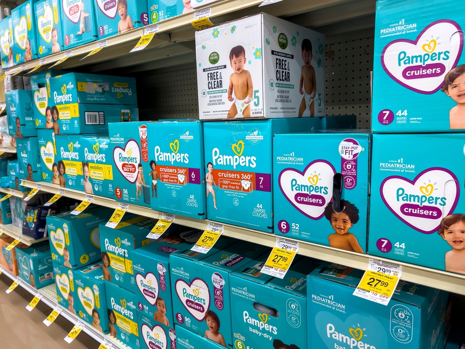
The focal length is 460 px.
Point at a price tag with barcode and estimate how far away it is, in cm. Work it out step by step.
Position in the image: (161, 226)
Endpoints: (150, 238), (172, 214)
Size in pixels = sqrt((172 - 150)^2 + (238 - 214)^2) = 33 px
Actual size ≈ 8.9 cm
Depth = focal length * actual size / size in pixels = 460 * 8.9 / 33 = 124.1 cm
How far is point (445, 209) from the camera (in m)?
0.837
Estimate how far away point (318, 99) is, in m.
1.190
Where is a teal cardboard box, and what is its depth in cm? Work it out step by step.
Position in the image: (76, 236)
Endpoints: (56, 261), (101, 206)
Size in pixels = sqrt((101 - 56)^2 + (261 - 206)^2) = 71 px
Actual size ≈ 26.8 cm
Depth = focal length * actual size / size in pixels = 460 * 26.8 / 71 = 173.6 cm
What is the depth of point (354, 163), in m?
0.913
